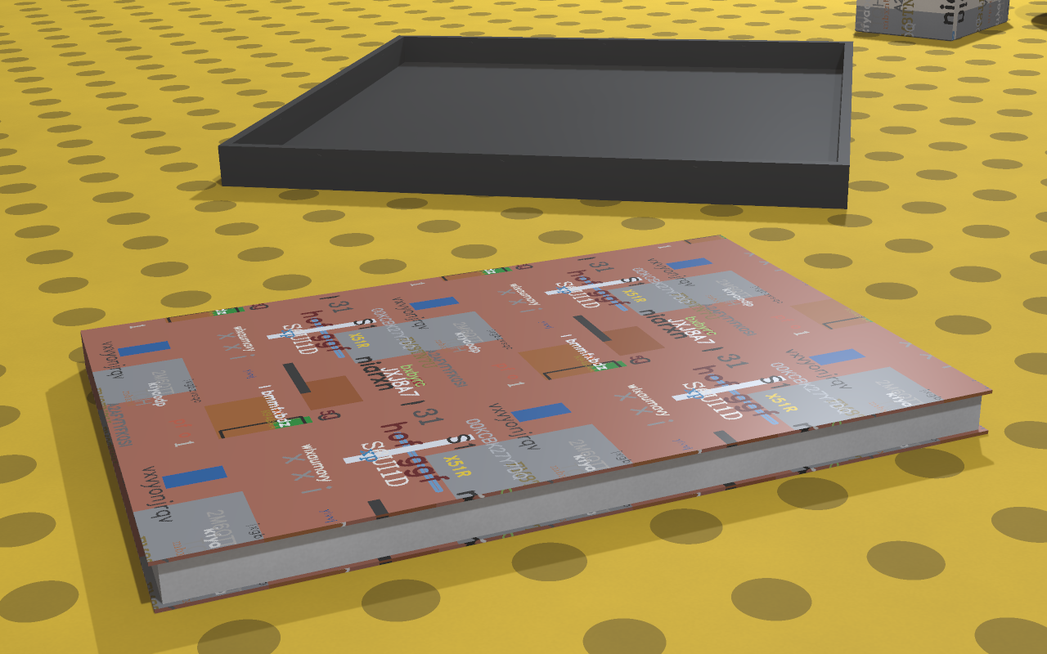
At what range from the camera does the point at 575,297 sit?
449mm

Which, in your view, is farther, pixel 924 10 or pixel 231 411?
pixel 924 10

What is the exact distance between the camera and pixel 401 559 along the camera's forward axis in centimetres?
32.8

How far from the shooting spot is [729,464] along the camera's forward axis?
13.99 inches

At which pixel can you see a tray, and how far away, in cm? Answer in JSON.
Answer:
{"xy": [568, 117], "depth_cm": 71.9}

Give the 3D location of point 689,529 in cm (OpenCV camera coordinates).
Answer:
(3.9, 4.7, 33.8)

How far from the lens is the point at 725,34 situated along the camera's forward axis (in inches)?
36.92

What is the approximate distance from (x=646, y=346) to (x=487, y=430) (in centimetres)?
6.9

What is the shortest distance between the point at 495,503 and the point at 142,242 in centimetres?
27.1

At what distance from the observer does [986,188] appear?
0.595 meters

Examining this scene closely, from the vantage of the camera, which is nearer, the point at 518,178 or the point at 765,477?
the point at 765,477

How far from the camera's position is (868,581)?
315mm

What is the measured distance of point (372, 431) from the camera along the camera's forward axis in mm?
363

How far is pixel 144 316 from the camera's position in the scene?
0.479 metres

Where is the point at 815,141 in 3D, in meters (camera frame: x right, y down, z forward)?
(0.133, -0.085, 0.661)

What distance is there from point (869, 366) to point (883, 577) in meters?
0.090

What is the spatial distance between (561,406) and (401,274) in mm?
154

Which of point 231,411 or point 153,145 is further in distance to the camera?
point 153,145
